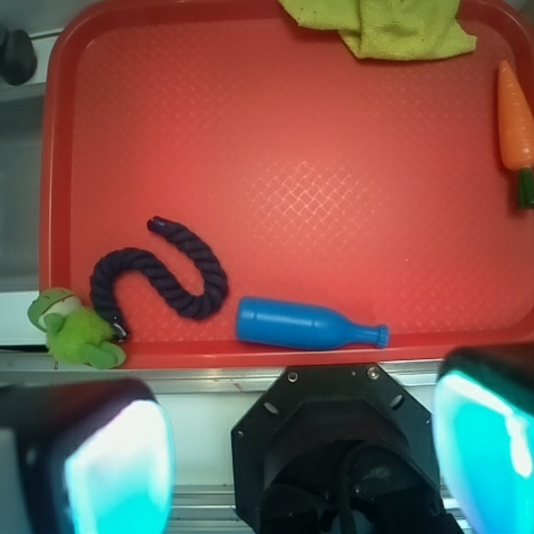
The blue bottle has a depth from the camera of 10in.
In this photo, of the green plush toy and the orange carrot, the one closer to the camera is the green plush toy.
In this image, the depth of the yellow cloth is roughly 10in.
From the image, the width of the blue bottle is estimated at 1in.
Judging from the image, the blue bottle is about 4in long.
